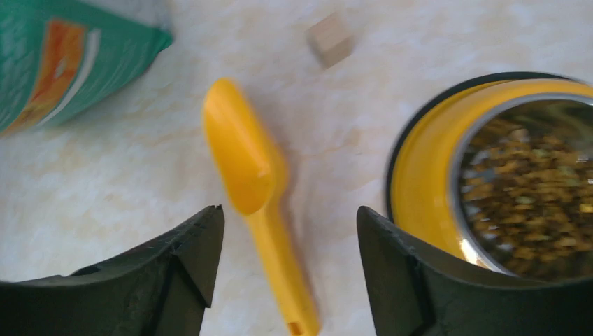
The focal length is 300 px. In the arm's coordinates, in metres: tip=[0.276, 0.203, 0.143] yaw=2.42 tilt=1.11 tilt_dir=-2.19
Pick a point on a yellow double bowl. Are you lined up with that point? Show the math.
Yellow double bowl: pixel (421, 202)
Spot straight below the gripper: (321, 225)
Error right in the picture ~ 0.081 m
Error up in the picture ~ 0.014 m
Picture right, in the arm's axes = (cos(yaw), sin(yaw)) = (cos(2.42), sin(2.42)) = (-0.751, 0.661)
Picture up, in the arm's axes = (-sin(yaw), cos(yaw)) = (-0.661, -0.751)
Move = error right * picture right + error up * picture up = 0.081 * (-0.751, 0.661) + 0.014 * (-0.661, -0.751) = (-0.070, 0.043) m
Target = tip + move = (0.276, 0.203) + (-0.070, 0.043) = (0.206, 0.246) m
Distance to move = sqrt((-0.070)**2 + 0.043**2) = 0.082 m
Lined up (within 0.02 m)? 0.082 >= 0.02, so no
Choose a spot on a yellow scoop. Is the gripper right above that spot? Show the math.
Yellow scoop: pixel (245, 153)
Spot straight below the gripper: (321, 225)
Error right in the picture ~ -0.059 m
Error up in the picture ~ 0.058 m
Picture right, in the arm's axes = (cos(yaw), sin(yaw)) = (cos(2.42), sin(2.42)) = (-0.751, 0.661)
Picture up, in the arm's axes = (-sin(yaw), cos(yaw)) = (-0.661, -0.751)
Move = error right * picture right + error up * picture up = -0.059 * (-0.751, 0.661) + 0.058 * (-0.661, -0.751) = (0.006, -0.083) m
Target = tip + move = (0.276, 0.203) + (0.006, -0.083) = (0.282, 0.120) m
Distance to move = sqrt(0.006**2 + (-0.083)**2) = 0.083 m
Lined up (within 0.02 m)? 0.083 >= 0.02, so no
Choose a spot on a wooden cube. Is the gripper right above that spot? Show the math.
Wooden cube: pixel (328, 35)
Spot straight below the gripper: (321, 225)
Error right in the picture ~ 0.014 m
Error up in the picture ~ 0.167 m
Picture right, in the arm's axes = (cos(yaw), sin(yaw)) = (cos(2.42), sin(2.42)) = (-0.751, 0.661)
Picture up, in the arm's axes = (-sin(yaw), cos(yaw)) = (-0.661, -0.751)
Move = error right * picture right + error up * picture up = 0.014 * (-0.751, 0.661) + 0.167 * (-0.661, -0.751) = (-0.121, -0.116) m
Target = tip + move = (0.276, 0.203) + (-0.121, -0.116) = (0.155, 0.087) m
Distance to move = sqrt((-0.121)**2 + (-0.116)**2) = 0.168 m
Lined up (within 0.02 m)? 0.168 >= 0.02, so no
